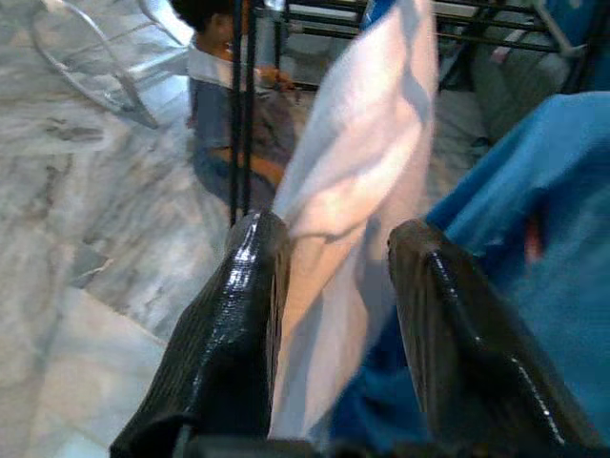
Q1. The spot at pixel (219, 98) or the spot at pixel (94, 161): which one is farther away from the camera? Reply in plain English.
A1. It's the spot at pixel (94, 161).

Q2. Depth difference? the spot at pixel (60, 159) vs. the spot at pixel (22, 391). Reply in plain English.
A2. 0.344 m, approximately.

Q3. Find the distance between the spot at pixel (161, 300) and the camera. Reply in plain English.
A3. 0.874 m.

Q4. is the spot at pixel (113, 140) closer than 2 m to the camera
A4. yep

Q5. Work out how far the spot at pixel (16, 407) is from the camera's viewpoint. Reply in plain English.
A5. It's about 0.732 m away.

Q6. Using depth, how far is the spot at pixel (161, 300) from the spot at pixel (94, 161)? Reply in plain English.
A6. Around 0.497 m, point to point.

